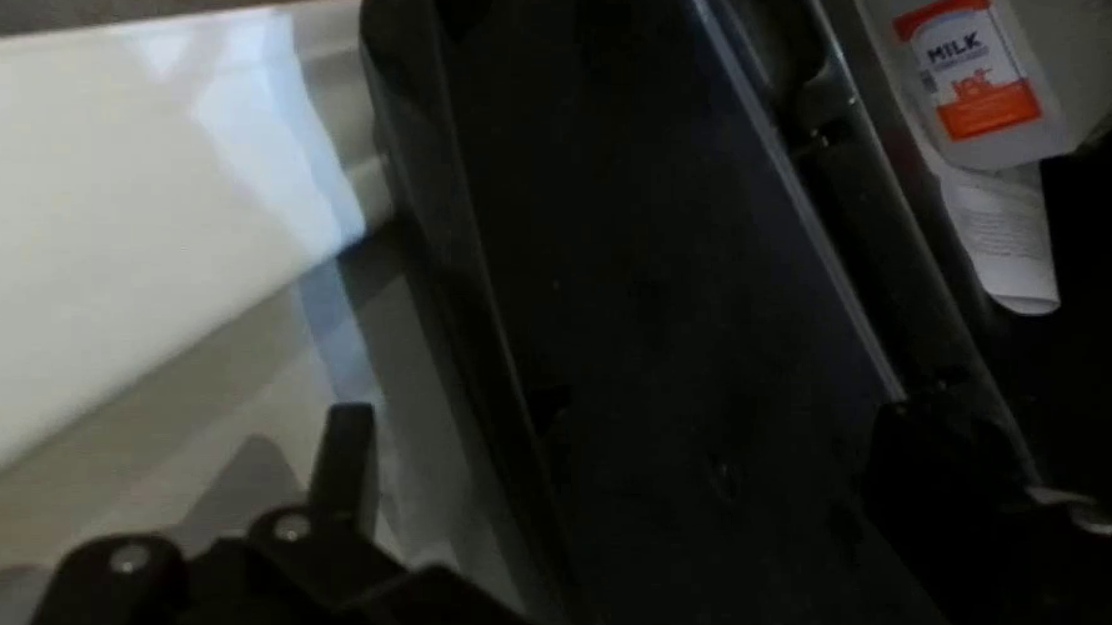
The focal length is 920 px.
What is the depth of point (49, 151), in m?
0.146
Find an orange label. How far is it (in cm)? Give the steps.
Position in the image: (976, 83)
Endpoints: (935, 2), (997, 129)
Size in the image = sqrt((997 - 935)^2 + (129 - 2)^2) = 141 px
Real size: about 10.0 cm
Distance = focal length * real size / size in the image = 920 * 10.0 / 141 = 65.2 cm
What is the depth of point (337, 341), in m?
0.191
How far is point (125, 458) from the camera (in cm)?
14.5
